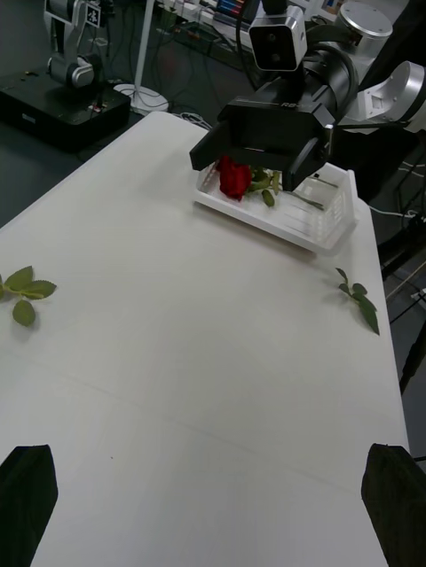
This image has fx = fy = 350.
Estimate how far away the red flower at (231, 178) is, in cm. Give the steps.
Physical size ≈ 7.4 cm
Opposite edges: (220, 173), (248, 186)
Size in pixels = sqrt((248 - 220)^2 + (186 - 173)^2) = 31 px
Distance from the camera = focal length * physical size / size in pixels = 350 * 7.4 / 31 = 83.5 cm
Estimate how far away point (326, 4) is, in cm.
412.5
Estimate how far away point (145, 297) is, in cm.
56.1
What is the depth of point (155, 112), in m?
1.033
